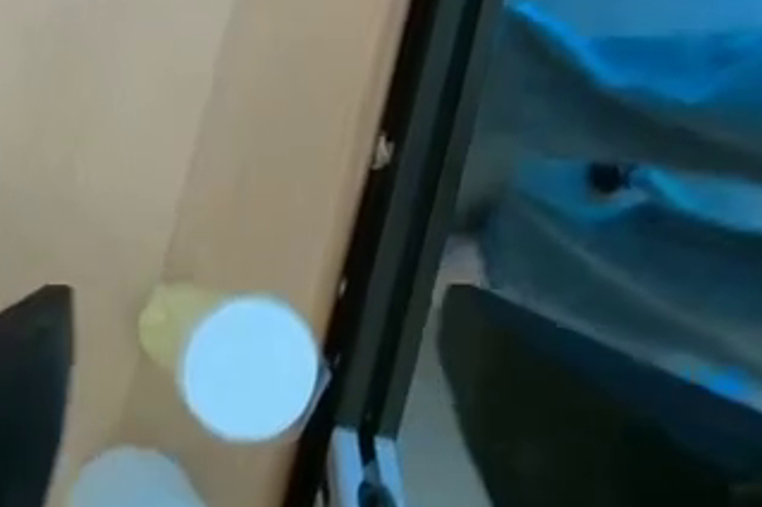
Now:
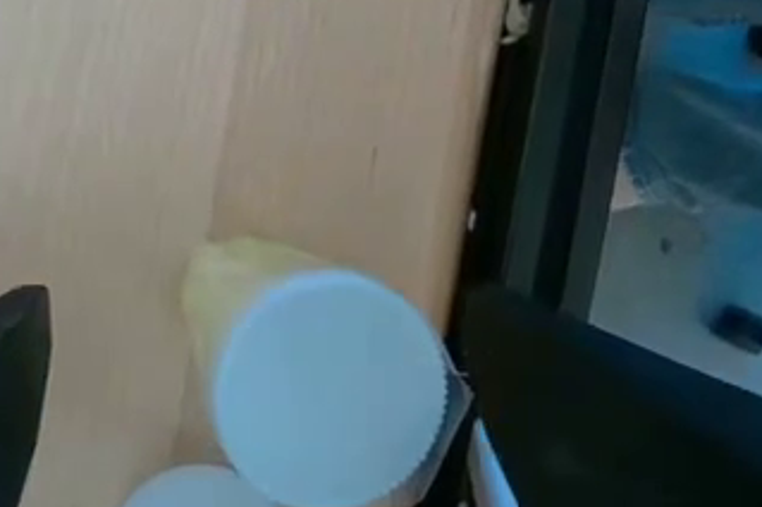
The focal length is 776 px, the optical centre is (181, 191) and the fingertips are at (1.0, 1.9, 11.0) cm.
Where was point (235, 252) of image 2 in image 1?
[182, 290]
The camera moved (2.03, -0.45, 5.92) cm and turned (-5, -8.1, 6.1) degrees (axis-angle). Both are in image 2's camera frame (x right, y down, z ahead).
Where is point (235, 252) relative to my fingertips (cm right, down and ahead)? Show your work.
In image 1: (182, 290)
Lens distortion: small
Without the rotation = (182, 290) rotated by (5, 8.1, -6.1) degrees = (299, 216)
Disparity in x = 299 - 235 = 64 px
Pixels from centre = 299 - 181 = 118 px
Depth = (focal length · move right - pixels from centre · move ahead) / disparity = (776 · 2.03 - 118 · 5.92) / 64 = (1575.28 - 698.56) / 64 = 876.72 / 64 = 13.7 cm
Right of the camera = (x - centre x) · depth / focal length = (235 - 181) · 13.7 / 776 = 1.0 cm
Down from the camera = (y - centre y) · depth / focal length = (252 - 191) · 13.7 / 776 = 1.1 cm
From the fingertips = (right, down, depth) - fingertips = (1.0, 1.1, 13.7) - (1.0, 1.9, 11.0) = (0.0, -0.8, 2.7) cm
Would closing now pinch that exact spot? no
